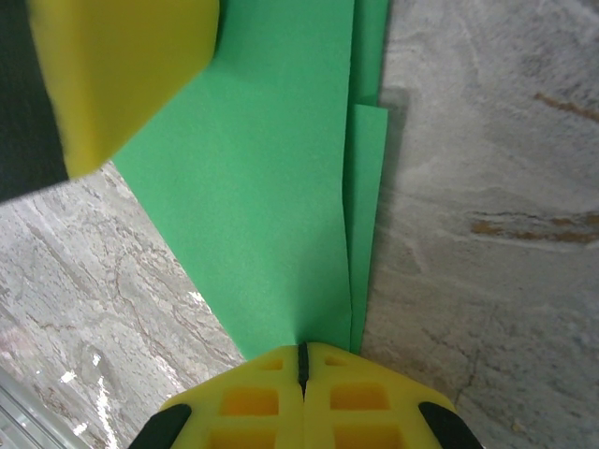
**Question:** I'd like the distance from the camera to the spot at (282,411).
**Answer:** Approximately 2.4 in.

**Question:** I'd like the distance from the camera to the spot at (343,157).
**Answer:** Approximately 2.7 in.

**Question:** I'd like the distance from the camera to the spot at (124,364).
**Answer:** Approximately 5.9 in.

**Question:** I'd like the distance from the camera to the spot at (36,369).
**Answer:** Approximately 8.1 in.

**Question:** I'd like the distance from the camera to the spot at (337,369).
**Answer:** Approximately 3.0 in.

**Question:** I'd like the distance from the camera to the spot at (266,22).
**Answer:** Approximately 2.6 in.

